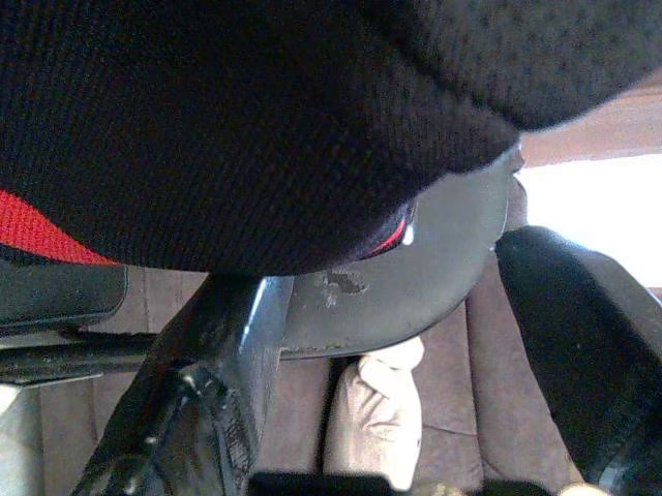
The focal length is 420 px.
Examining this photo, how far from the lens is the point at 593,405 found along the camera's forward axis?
0.220 feet

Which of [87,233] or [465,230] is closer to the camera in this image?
[87,233]

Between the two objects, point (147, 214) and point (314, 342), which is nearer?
point (147, 214)

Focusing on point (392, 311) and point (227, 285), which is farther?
point (392, 311)

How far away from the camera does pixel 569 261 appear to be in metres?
0.077

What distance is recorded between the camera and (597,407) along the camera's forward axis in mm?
66

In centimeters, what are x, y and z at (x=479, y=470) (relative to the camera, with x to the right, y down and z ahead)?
(32.7, 50.7, 92.6)

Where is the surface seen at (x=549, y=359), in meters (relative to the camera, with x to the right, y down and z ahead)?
(0.042, 0.022, 0.080)

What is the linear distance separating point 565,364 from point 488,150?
45mm

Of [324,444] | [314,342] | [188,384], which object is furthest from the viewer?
[324,444]

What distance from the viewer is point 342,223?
6.2 cm

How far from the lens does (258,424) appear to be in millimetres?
69

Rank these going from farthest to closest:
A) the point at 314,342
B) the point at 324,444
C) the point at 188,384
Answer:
the point at 324,444
the point at 314,342
the point at 188,384

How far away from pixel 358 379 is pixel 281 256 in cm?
70.4

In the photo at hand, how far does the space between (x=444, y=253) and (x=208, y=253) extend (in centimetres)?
29.4

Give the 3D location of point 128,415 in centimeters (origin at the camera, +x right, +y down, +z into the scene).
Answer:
(-2.7, 2.3, 5.4)

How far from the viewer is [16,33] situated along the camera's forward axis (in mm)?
58

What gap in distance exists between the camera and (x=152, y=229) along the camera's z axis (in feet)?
0.226

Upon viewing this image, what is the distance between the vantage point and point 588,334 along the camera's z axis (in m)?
0.069

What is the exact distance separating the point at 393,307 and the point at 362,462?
17.89 inches

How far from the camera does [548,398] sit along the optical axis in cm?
7.9
